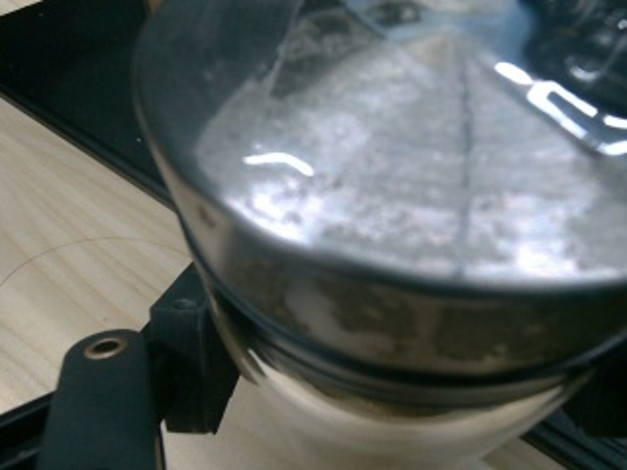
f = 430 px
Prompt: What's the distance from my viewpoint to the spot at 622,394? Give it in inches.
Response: 2.7 in

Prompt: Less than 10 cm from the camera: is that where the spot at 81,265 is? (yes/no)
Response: no

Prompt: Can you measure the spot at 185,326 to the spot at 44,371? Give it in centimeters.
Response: 9.3 cm

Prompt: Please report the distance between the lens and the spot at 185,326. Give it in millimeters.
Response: 72 mm

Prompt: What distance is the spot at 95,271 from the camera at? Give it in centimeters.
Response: 15.4 cm

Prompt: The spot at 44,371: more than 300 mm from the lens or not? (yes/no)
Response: no

